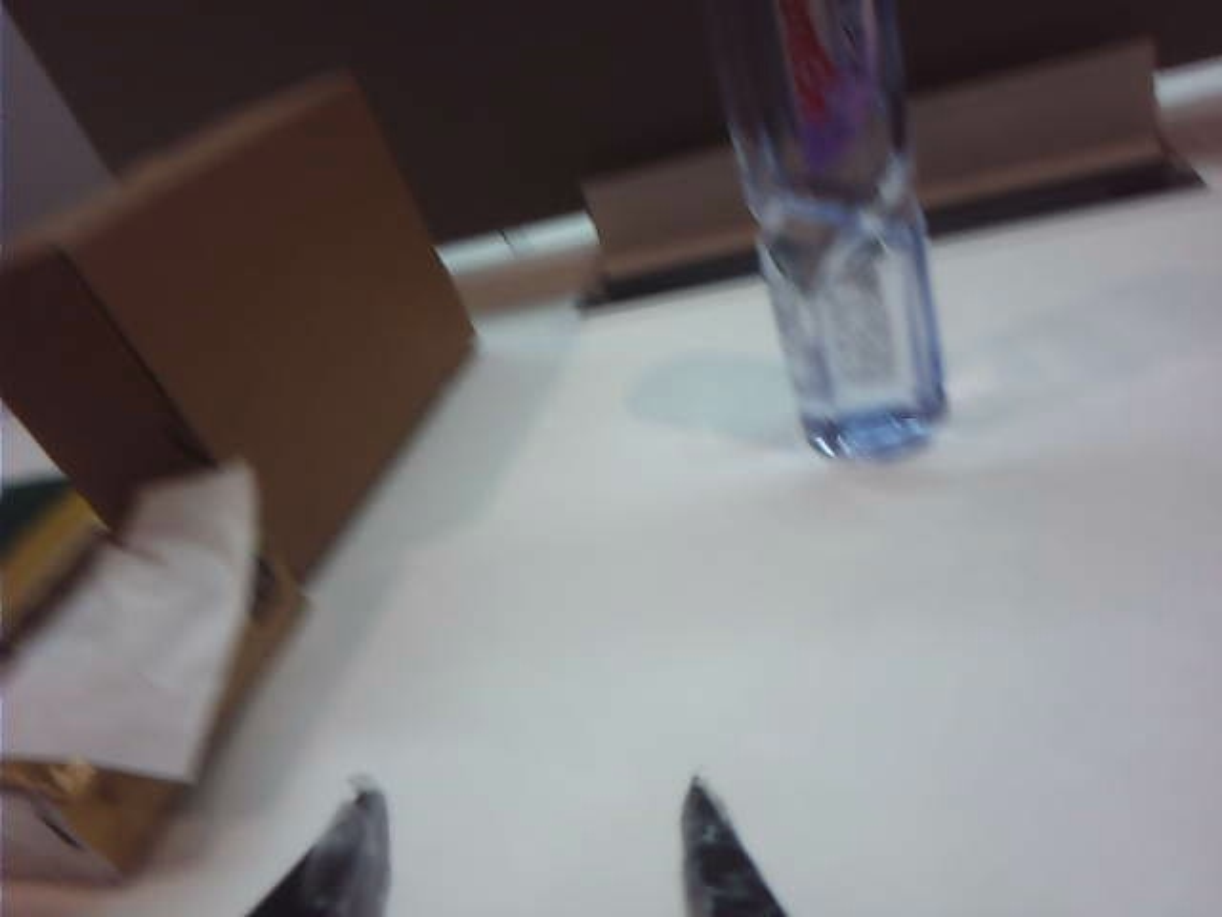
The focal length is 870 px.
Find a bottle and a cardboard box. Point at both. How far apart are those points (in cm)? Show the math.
Bottle: pixel (808, 67), depth ≈ 28.0 cm
Cardboard box: pixel (252, 304), depth ≈ 40.3 cm
Gap across the image ≈ 23.7 cm
Depth gap = 40.3 - 28.0 = 12.3 cm
Straight-line distance = √(gap across the image² + depth gap²) = √(23.7² + 12.3²) = 26.7 cm
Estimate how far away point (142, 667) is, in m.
0.311
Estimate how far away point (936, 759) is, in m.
0.246
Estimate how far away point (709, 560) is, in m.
0.344
